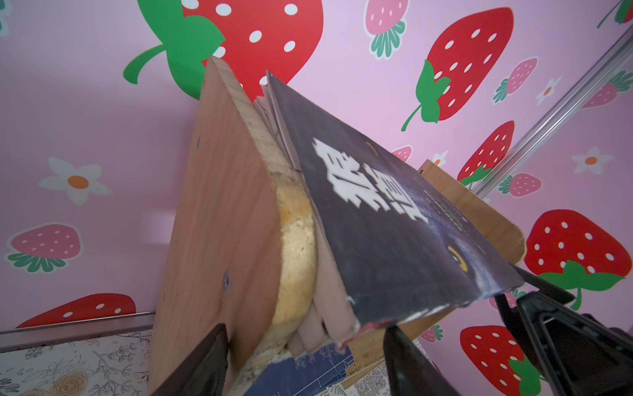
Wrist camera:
The estimated depth of pixel (177, 49) from the camera is 23.1 cm.
Pixel (128, 19) sits 20.5 cm from the camera.
In this image, the depth of pixel (416, 352) is roughly 7.5 cm.
As the crow flies, pixel (425, 264) to pixel (354, 55) is 29.6 cm.
Of pixel (358, 253) and pixel (354, 55), the one nearer the lens is pixel (358, 253).
